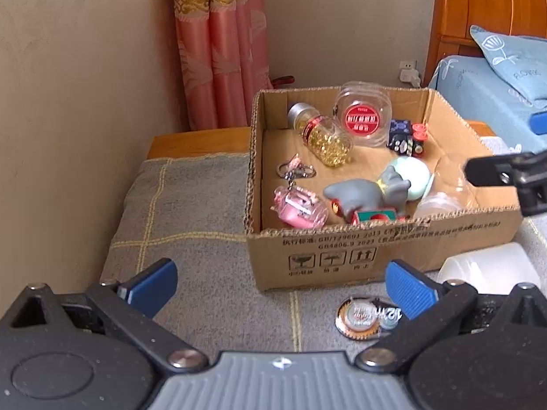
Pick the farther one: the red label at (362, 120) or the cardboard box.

red label

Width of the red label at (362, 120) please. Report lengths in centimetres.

4.4

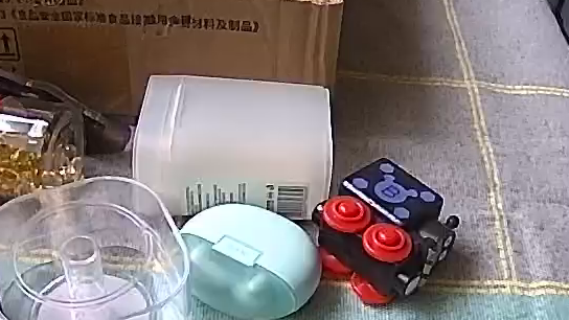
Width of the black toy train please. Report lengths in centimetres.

4.9

